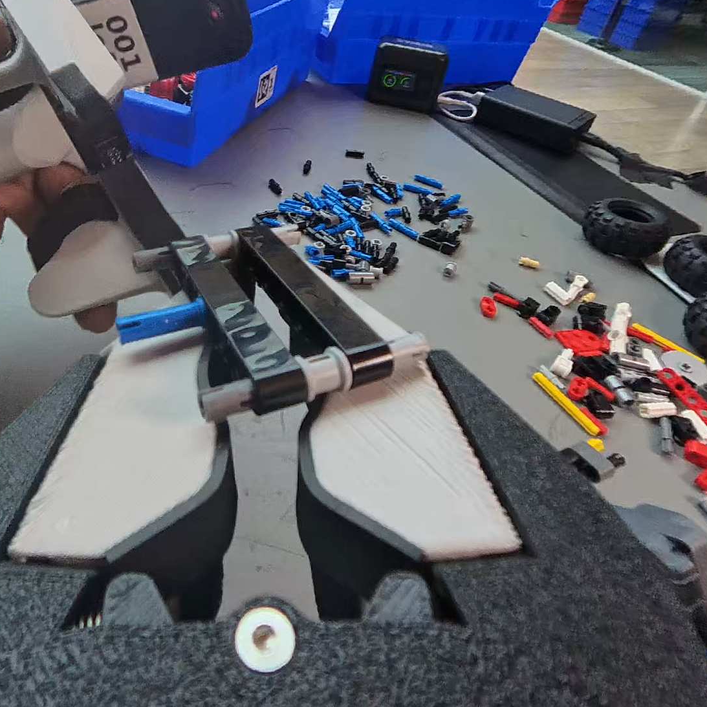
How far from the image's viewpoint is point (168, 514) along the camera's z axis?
0.219ft

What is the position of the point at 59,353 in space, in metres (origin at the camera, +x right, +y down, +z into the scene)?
(-0.145, 0.000, 0.235)

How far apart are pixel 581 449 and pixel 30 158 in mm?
229

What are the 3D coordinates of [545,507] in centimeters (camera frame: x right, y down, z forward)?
(2.4, 2.0, 7.7)

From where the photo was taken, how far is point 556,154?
544mm

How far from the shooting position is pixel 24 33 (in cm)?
11.0

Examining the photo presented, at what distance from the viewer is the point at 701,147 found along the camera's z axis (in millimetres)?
2871

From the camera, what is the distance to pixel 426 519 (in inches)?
2.85

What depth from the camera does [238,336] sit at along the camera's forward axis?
88 millimetres

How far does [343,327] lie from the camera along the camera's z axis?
100 mm

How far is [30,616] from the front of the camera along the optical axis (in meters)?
0.055

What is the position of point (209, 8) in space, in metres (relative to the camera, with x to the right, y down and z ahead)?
(-0.065, -0.155, 0.211)

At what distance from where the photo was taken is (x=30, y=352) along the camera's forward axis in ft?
0.755
